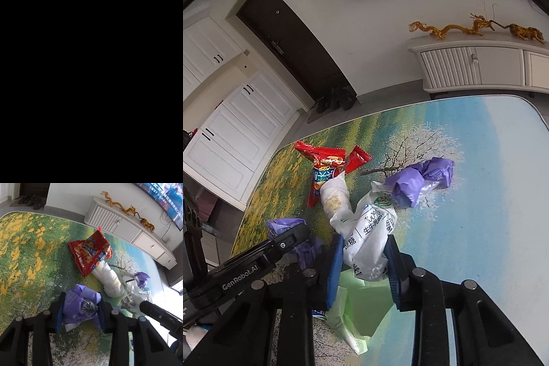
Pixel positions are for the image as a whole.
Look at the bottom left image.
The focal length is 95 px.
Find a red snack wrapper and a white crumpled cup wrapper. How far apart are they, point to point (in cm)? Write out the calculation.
Red snack wrapper: at (89, 252), depth ≈ 16.4 cm
White crumpled cup wrapper: at (108, 280), depth ≈ 14.6 cm
Difference across the image ≈ 5.5 cm
Depth difference = 16.4 − 14.6 = 1.8 cm
Straight-line distance = √(difference across the image² + depth difference²) = √(5.5² + 1.8²) = 5.8 cm
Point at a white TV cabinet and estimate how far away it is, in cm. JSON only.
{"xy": [128, 227], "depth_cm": 89.5}
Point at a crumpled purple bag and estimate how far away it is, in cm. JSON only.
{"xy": [80, 304], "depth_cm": 8.8}
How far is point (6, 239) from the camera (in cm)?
15.3
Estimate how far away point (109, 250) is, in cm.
15.0
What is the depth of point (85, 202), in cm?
97.9
